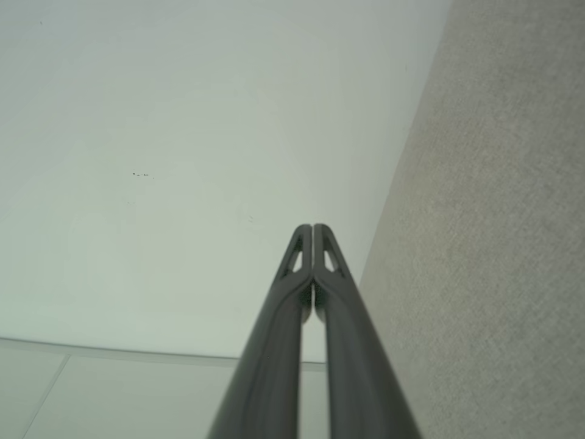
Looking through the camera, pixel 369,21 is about 0.486 metres away.
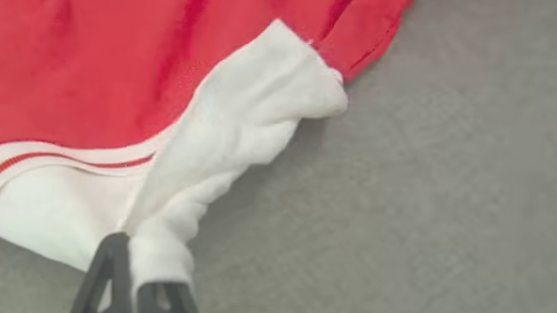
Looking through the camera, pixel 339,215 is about 0.201 metres away.
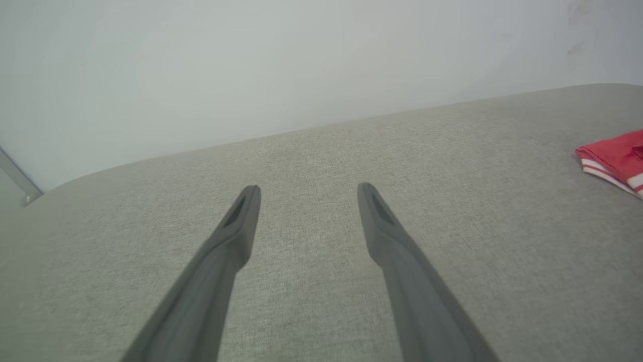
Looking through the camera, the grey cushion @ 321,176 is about 0.271 metres away.
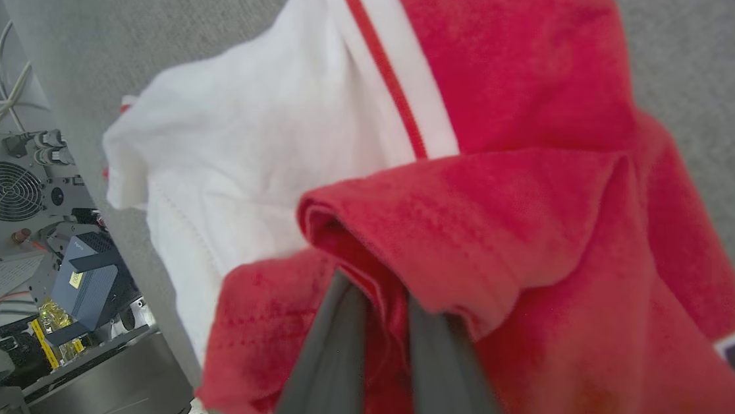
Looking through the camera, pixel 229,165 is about 0.133 metres away.
